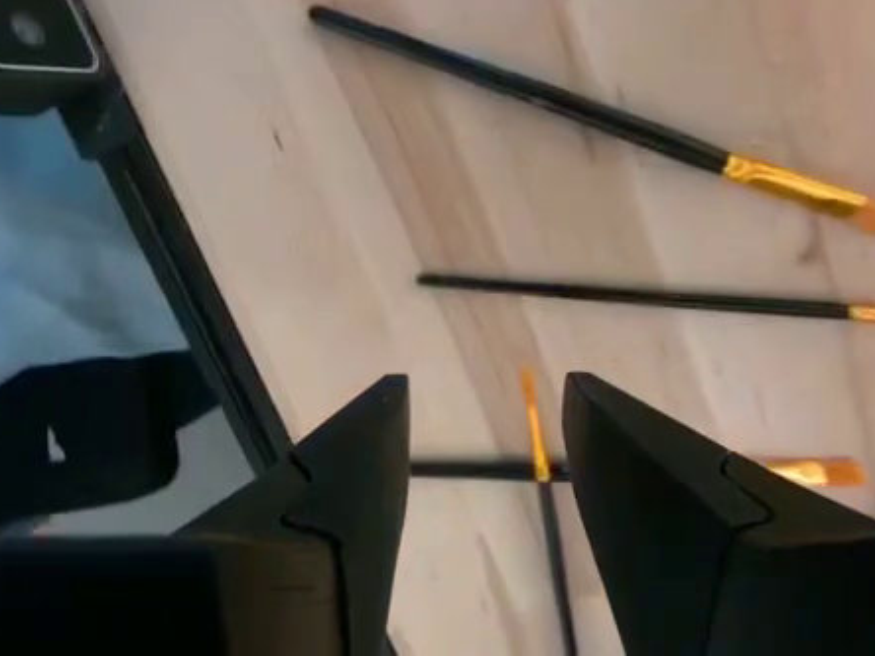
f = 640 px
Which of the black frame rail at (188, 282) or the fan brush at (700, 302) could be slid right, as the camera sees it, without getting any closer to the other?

the fan brush

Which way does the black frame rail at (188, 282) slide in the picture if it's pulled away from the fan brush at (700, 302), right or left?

left

